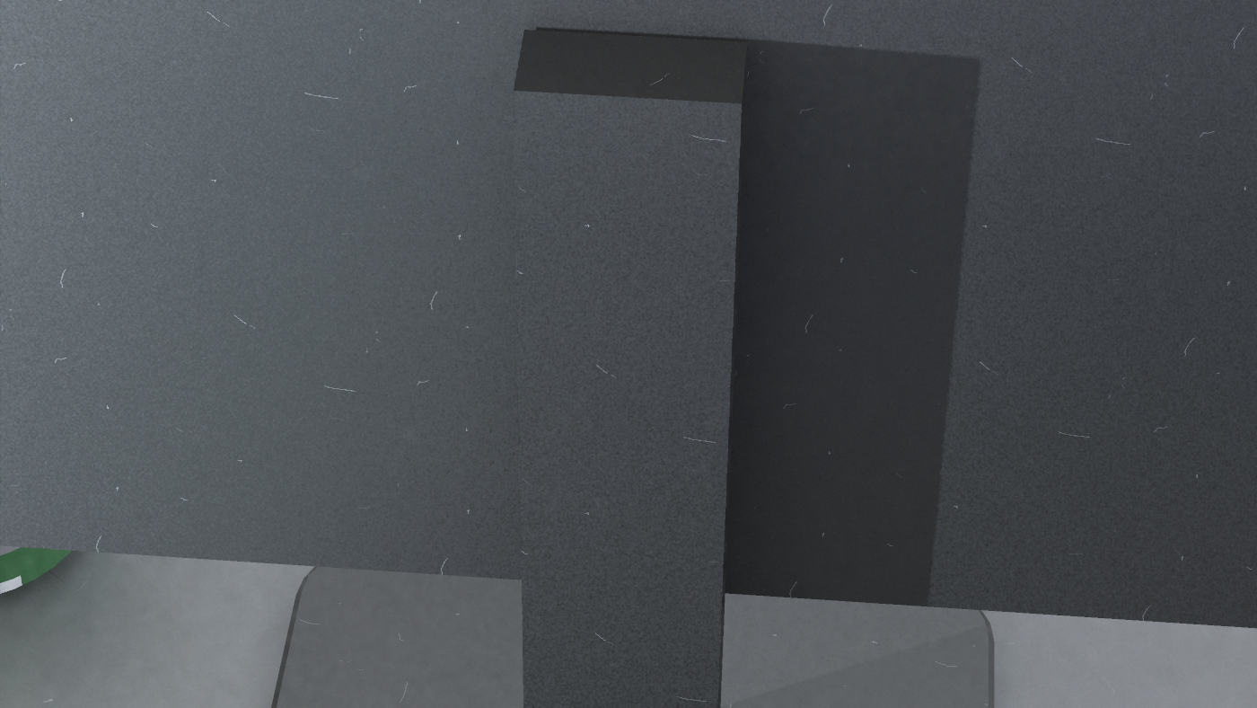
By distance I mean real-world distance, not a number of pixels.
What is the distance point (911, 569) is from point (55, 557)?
292 millimetres

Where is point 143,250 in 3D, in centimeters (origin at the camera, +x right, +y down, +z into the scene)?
(-12.8, -2.7, 88.2)

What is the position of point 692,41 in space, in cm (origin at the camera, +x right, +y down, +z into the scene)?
(1.6, -7.6, 82.0)

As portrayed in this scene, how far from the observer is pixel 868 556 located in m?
0.935

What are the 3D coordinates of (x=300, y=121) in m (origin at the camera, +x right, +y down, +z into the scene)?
(-0.083, -0.059, 0.850)

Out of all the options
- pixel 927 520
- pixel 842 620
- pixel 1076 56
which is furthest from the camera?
pixel 842 620

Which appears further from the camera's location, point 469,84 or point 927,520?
point 927,520

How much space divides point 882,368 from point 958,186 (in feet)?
0.213

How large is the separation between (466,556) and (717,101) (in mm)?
200

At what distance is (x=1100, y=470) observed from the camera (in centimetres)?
90.6

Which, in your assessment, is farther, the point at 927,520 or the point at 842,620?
the point at 842,620

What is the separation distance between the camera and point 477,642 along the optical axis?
103.9 cm

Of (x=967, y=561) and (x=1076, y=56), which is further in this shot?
(x=967, y=561)

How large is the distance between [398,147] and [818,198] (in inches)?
4.25

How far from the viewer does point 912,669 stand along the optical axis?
3.386 feet

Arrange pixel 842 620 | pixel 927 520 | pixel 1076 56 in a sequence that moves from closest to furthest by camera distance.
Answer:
1. pixel 1076 56
2. pixel 927 520
3. pixel 842 620

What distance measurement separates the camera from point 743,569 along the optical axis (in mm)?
942

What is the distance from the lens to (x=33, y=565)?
3.476 feet

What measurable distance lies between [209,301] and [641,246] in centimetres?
13.0

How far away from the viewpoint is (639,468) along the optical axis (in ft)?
2.898

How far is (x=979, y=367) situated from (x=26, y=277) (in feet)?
0.835

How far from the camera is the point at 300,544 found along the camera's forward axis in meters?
0.951

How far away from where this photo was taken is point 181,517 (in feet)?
3.108
